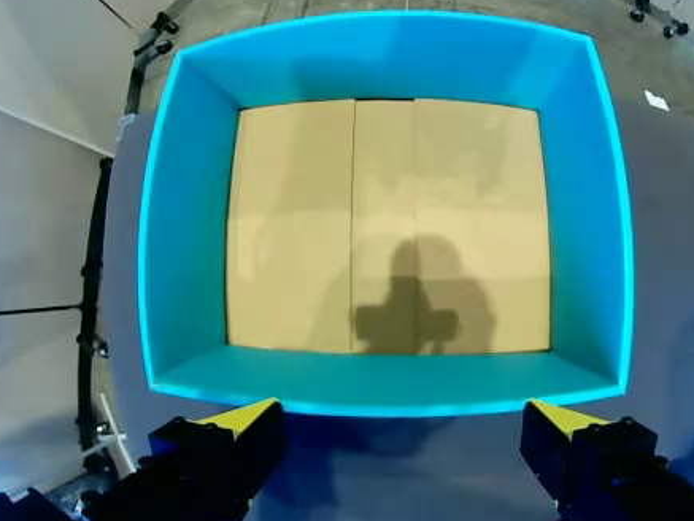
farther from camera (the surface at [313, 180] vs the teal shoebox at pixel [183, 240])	The surface at [313, 180].
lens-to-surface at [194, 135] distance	29 cm.
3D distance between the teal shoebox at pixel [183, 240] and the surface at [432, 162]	26 cm.
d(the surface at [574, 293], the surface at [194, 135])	39 cm.
